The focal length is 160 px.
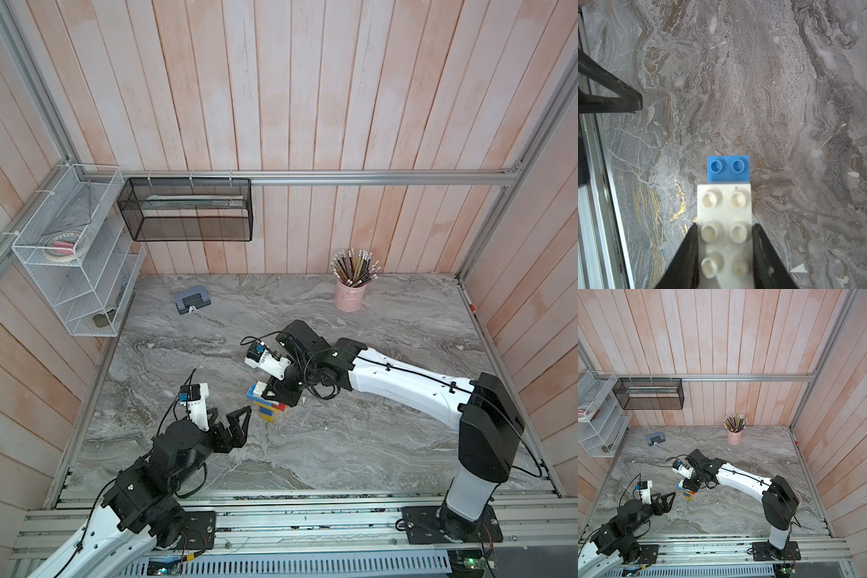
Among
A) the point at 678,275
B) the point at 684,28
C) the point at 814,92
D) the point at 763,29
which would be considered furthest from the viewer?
the point at 684,28

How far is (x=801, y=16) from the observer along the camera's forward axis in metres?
0.255

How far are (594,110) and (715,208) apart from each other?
14.2 cm

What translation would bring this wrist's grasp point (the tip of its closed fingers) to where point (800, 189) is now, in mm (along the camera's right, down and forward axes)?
(101, 6, 118)

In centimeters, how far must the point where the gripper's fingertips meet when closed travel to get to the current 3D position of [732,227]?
1.1

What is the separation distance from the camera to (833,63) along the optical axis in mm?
234

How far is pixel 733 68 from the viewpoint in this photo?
0.261m

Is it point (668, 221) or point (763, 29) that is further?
point (763, 29)

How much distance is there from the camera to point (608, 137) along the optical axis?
0.920 ft

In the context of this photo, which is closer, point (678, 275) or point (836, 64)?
point (678, 275)

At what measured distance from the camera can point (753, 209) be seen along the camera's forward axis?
0.220 m

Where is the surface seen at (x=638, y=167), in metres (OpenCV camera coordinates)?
(-0.133, 0.034, 0.261)

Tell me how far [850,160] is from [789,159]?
0.077 m

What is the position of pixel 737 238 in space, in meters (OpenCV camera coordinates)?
(0.008, 0.048, 0.088)

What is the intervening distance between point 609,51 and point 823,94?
383mm

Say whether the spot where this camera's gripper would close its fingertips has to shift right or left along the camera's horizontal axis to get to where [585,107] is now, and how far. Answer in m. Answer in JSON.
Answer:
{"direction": "left", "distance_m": 0.126}

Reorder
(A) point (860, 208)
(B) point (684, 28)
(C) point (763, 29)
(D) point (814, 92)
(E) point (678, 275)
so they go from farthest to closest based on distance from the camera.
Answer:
1. (B) point (684, 28)
2. (C) point (763, 29)
3. (D) point (814, 92)
4. (A) point (860, 208)
5. (E) point (678, 275)

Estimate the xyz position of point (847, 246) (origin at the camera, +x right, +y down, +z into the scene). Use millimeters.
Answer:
(153, 116, 194)

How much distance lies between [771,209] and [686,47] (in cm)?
28.1

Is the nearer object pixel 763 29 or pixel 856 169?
pixel 856 169

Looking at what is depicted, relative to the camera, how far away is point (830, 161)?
0.698 ft

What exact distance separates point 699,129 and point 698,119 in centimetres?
1.6

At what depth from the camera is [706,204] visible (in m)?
0.092

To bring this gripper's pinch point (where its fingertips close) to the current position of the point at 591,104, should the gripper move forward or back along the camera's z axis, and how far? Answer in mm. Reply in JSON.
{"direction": "forward", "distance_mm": 52}

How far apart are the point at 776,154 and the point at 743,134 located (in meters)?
0.054

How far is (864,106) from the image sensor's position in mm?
216

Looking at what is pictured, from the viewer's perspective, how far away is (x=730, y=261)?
3.38 inches
